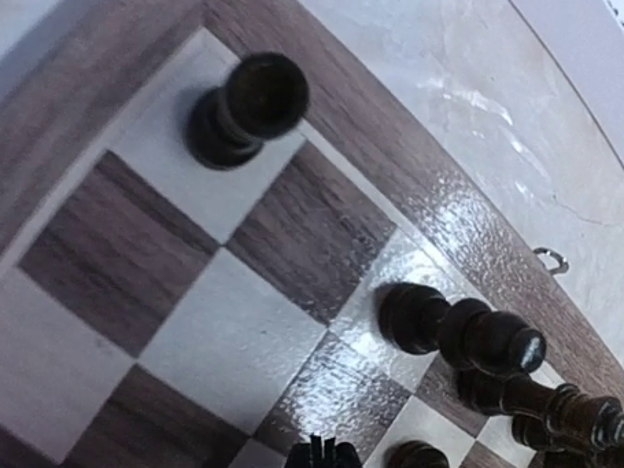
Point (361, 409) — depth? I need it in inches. approximately 4.4 in
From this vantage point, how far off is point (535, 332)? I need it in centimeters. approximately 7.9 cm
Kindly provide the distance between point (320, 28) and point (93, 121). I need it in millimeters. approximately 56 mm
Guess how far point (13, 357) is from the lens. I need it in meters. approximately 0.081 m
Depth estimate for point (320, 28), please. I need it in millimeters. approximately 107 mm
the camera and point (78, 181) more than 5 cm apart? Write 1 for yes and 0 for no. 1
